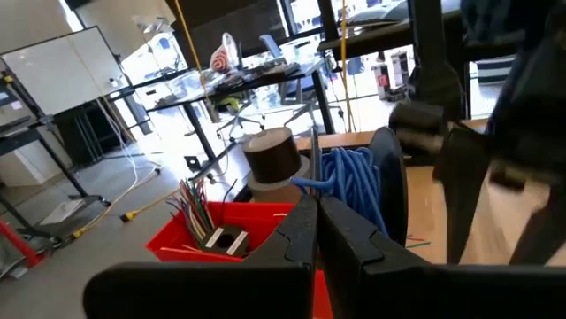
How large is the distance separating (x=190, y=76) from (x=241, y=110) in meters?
0.984

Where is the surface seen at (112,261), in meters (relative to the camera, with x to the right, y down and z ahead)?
(-1.218, 0.701, 1.997)

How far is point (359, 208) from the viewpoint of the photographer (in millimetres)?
112

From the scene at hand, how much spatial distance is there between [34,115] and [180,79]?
1.304 m

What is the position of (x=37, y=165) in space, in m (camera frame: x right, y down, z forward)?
(-3.062, 0.036, 3.490)

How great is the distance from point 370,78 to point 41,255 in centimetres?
349.7

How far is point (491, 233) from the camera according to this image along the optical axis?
14.67 inches

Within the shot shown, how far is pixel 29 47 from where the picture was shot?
127.76 inches

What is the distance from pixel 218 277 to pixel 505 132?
0.718ft

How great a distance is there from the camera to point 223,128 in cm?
353.0

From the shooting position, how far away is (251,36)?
3322mm

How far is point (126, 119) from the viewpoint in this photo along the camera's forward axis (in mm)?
3931

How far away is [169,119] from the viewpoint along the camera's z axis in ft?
12.723

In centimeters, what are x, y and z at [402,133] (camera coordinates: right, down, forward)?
(9.0, -2.2, 21.8)

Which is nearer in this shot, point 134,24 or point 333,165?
point 333,165

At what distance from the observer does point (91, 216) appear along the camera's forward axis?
2693 mm

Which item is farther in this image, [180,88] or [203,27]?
[203,27]

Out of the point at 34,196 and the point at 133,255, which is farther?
the point at 34,196

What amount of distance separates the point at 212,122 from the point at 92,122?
1711 millimetres

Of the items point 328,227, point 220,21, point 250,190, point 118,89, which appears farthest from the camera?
point 118,89

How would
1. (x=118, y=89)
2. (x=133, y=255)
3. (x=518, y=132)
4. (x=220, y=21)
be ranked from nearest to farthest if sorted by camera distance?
(x=518, y=132) < (x=133, y=255) < (x=220, y=21) < (x=118, y=89)

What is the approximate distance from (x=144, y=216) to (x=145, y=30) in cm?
240.5

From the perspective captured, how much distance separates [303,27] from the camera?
3236mm
